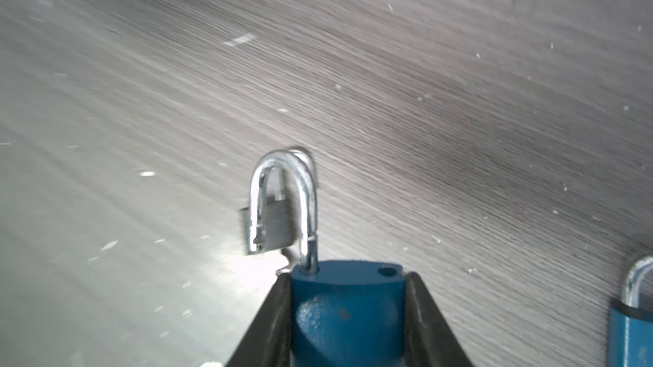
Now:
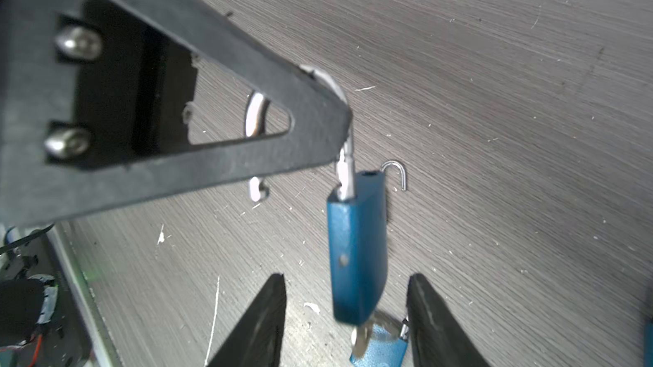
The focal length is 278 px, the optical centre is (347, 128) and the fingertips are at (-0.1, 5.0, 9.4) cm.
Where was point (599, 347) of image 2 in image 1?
[559, 344]
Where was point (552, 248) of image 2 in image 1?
[505, 234]
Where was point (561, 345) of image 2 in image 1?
[517, 350]
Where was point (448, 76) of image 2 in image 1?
[358, 5]
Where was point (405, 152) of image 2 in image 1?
[309, 132]
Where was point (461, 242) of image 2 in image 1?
[393, 246]
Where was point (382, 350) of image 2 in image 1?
out of view
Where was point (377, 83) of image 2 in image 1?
[255, 29]
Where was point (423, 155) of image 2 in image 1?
[334, 133]
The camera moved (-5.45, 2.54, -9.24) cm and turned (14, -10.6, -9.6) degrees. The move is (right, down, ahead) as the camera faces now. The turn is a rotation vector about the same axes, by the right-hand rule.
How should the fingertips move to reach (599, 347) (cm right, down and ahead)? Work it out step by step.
Same point in image 1: (559, 344)
Lens distortion: small
Without the rotation = (559, 344) rotated by (-14, 10.6, 9.6) degrees = (682, 619)
Parallax in y = 619 - 347 = 272 px
Pixels from centre = 619 - 128 = 491 px
Depth = (focal length * move down - pixels from centre * move ahead) / parallax = (278 * 2.54 - 491 * (-9.24)) / 272 = (706.12 - (-4536.84)) / 272 = 5242.96 / 272 = 19.3 cm
Right of the camera: about 17.6 cm
Down from the camera: about 14.3 cm
From the fingertips = (right, down, depth) - fingertips = (17.6, 14.3, 19.3) - (-0.1, 5.0, 9.4) = (17.7, 9.3, 9.9) cm
Between the fingers? no
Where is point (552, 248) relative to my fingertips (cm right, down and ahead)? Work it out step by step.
Same point in image 1: (505, 234)
Lens distortion: small
Without the rotation = (505, 234) rotated by (-14, 10.6, 9.6) degrees = (583, 386)
Parallax in y = 386 - 248 = 138 px
Pixels from centre = 386 - 128 = 258 px
Depth = (focal length * move down - pixels from centre * move ahead) / parallax = (278 * 2.54 - 258 * (-9.24)) / 138 = (706.12 - (-2383.92)) / 138 = 3090.04 / 138 = 22.4 cm
Right of the camera: about 16.6 cm
Down from the camera: about 9.1 cm
From the fingertips = (right, down, depth) - fingertips = (16.6, 9.1, 22.4) - (-0.1, 5.0, 9.4) = (16.7, 4.1, 13.0) cm
Between the fingers? no
